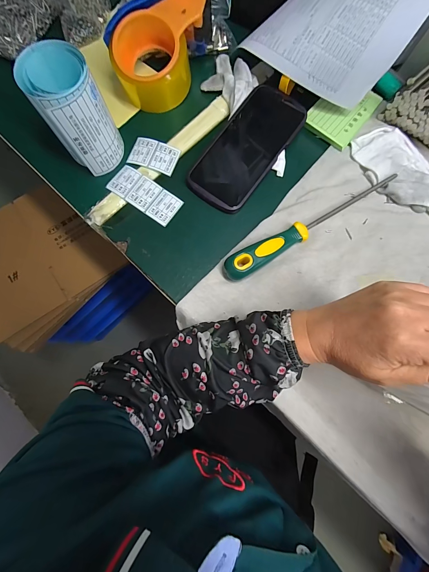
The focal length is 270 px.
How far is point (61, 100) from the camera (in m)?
0.268
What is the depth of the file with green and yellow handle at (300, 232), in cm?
31.6
